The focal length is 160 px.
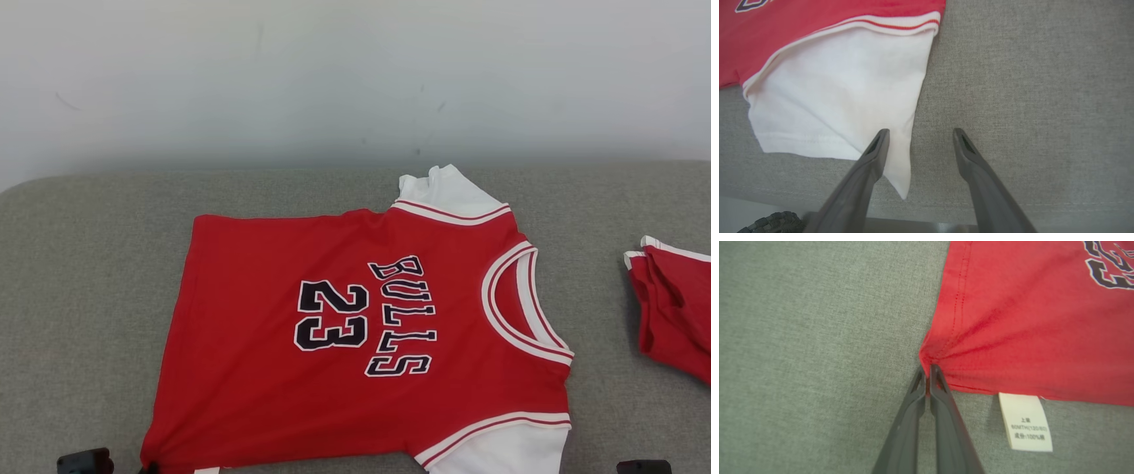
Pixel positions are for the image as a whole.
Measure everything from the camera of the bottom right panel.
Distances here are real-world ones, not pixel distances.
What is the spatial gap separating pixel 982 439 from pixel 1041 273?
13.5 cm

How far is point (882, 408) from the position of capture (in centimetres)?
8.9

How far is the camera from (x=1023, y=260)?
0.405 ft

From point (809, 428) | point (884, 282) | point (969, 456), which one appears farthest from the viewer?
point (884, 282)

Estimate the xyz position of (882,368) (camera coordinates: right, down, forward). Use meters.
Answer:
(-0.025, 0.010, 0.093)

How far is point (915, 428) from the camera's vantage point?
0.063m

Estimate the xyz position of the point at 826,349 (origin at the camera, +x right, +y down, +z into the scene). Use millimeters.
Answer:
(-57, -2, 92)

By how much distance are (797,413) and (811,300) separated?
0.067 m

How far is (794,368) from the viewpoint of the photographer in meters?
0.087

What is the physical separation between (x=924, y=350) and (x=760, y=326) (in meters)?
0.099

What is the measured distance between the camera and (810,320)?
3.71 inches

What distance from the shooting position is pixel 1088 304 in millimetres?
122

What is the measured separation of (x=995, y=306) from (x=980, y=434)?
8.5 centimetres

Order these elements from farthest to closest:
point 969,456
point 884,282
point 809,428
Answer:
point 884,282, point 809,428, point 969,456

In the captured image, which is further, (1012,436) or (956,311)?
(956,311)

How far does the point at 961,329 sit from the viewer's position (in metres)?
0.099

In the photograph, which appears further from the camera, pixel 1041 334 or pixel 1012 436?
pixel 1041 334

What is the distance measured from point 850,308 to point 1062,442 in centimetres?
16.1

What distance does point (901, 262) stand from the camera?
112mm

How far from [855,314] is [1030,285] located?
13.1 cm

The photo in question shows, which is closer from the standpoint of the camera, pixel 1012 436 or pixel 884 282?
pixel 1012 436

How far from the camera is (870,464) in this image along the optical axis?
8.4cm

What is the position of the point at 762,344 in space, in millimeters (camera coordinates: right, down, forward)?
(-95, -5, 88)
